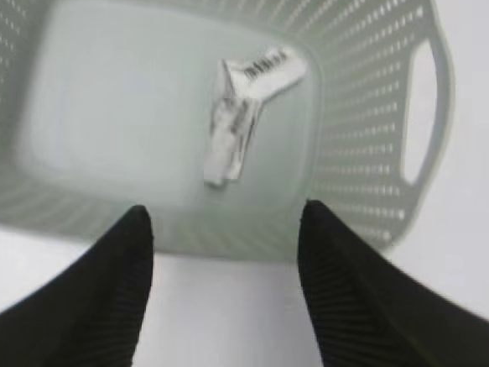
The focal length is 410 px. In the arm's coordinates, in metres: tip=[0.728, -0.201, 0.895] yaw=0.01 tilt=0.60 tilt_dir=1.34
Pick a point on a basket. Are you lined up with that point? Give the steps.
Basket: at (366, 90)
Going straight down, the gripper lands at: (193, 225)
Error right in the picture ≈ 0.086 m
Error up in the picture ≈ 0.069 m
Picture right, in the arm's axes = (cos(yaw), sin(yaw)) = (cos(0.01), sin(0.01)) = (1.000, 0.010)
Picture up, in the arm's axes = (-sin(yaw), cos(yaw)) = (-0.010, 1.000)
Move = error right · picture right + error up · picture up = 0.086 · (1.000, 0.010) + 0.069 · (-0.010, 1.000) = (0.085, 0.070) m
Goal = tip + move = (0.728, -0.201) + (0.085, 0.070) = (0.813, -0.131) m
Distance to move = √(0.085² + 0.070²) = 0.110 m
Lined up (within 0.02 m)? 0.110 ≥ 0.02, so no
